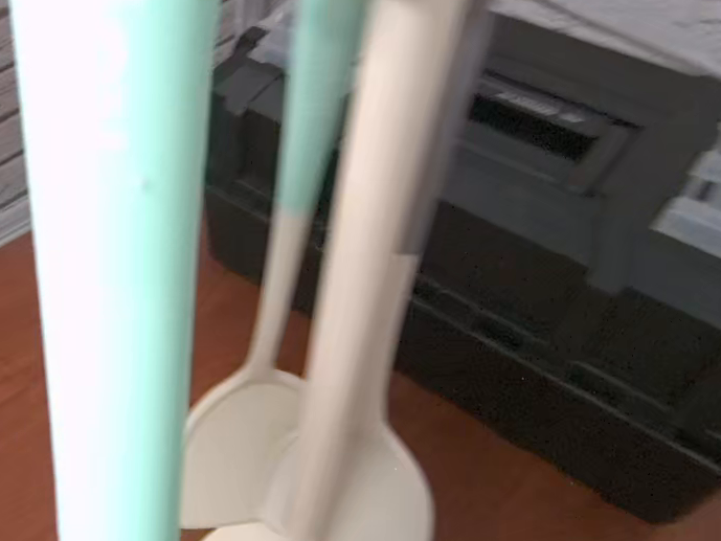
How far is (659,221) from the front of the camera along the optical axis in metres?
0.460

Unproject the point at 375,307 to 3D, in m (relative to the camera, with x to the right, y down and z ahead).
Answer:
(0.003, 0.011, 0.235)

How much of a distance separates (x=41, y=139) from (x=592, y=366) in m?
0.458

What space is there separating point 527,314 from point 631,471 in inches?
4.92

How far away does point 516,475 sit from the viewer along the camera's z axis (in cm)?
54.8

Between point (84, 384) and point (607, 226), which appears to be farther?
point (607, 226)

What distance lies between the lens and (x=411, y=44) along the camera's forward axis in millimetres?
175

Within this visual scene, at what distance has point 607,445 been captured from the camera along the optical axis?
50.8cm

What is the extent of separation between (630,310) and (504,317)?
6.6cm

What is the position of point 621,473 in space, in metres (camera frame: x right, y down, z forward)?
(0.158, 0.126, 0.519)

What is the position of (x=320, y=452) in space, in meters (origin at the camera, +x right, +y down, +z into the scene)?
(-0.017, 0.069, 0.290)

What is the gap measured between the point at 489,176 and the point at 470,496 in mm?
208

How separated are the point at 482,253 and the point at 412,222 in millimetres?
248

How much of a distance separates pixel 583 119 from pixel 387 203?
33.4cm

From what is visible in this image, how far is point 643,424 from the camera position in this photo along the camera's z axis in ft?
1.563

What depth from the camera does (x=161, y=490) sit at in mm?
56

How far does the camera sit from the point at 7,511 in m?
0.446

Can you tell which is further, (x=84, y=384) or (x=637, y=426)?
(x=637, y=426)

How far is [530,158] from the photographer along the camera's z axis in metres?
0.479

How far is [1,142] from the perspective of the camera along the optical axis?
0.663m
